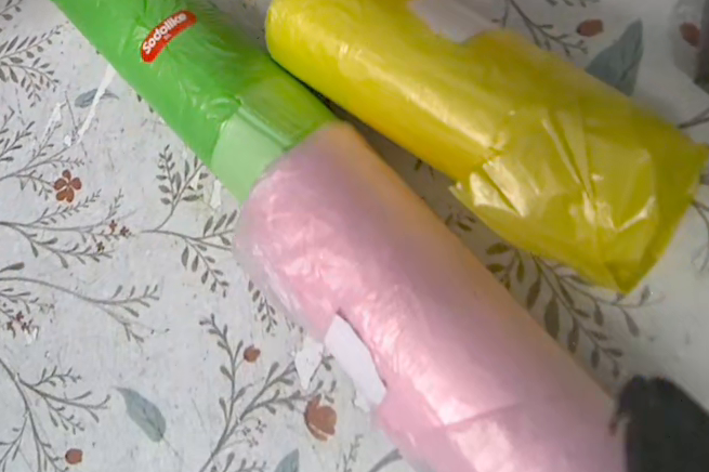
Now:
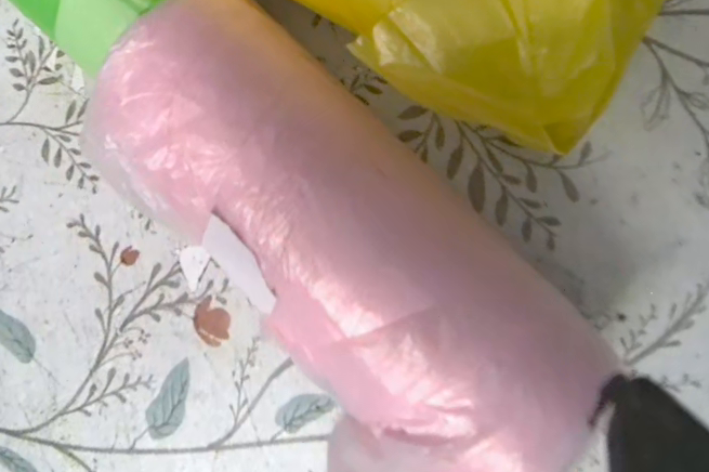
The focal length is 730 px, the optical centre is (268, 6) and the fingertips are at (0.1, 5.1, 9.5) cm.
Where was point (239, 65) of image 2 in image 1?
[362, 197]
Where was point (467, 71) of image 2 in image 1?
[544, 216]
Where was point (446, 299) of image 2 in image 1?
[527, 398]
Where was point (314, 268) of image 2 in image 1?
[419, 363]
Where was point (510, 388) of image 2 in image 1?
out of view
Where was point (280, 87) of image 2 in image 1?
[393, 217]
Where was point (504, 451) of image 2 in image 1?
out of view
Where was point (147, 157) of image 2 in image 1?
[286, 264]
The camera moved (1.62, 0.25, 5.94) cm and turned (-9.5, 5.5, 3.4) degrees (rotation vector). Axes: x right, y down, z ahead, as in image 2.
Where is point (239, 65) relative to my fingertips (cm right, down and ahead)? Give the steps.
In image 1: (362, 197)
Lens distortion: small
Corrected for the turn = (362, 197) rotated by (9.5, -5.5, -3.4) degrees = (297, 67)
Shift in x = 297 − 239 = 58 px
Pixels from centre = 297 − 268 = 29 px
Depth = (focal length × move right − pixels from centre × move ahead) ÷ shift = (730 × 1.62 − 29 × 5.94) ÷ 58 = (1182.6 − 172.26) ÷ 58 = 1010.34 ÷ 58 = 17.4 cm
Right of the camera = (x − centre x) × depth ÷ focal length = (239 − 268) × 17.4 ÷ 730 = -0.7 cm
Down from the camera = (y − centre y) × depth ÷ focal length = (65 − 6) × 17.4 ÷ 730 = 1.4 cm
Offset = (right, down, depth) − fingertips = (-0.7, 1.4, 17.4) − (0.1, 5.1, 9.5) = (-0.8, -3.7, 7.9) cm
Between the fingers? no
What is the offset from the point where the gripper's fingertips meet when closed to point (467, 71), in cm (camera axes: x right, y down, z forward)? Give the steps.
In image 1: (544, 216)
Lens distortion: small
Corrected for the turn = (544, 216) rotated by (9.5, -5.5, -3.4) degrees = (467, 72)
Shift in y = 72 − 71 = 1 px, too small to triangulate
Depth by eye ≈ 15.7 cm
Right of the camera = (x − centre x) × depth ÷ focal length = (467 − 268) × 15.7 ÷ 730 = 4.3 cm
Down from the camera = (y − centre y) × depth ÷ focal length = (71 − 6) × 15.7 ÷ 730 = 1.4 cm
Offset = (right, down, depth) − fingertips = (4.3, 1.4, 15.7) − (0.1, 5.1, 9.5) = (4.2, -3.7, 6.2) cm
Between the fingers? no
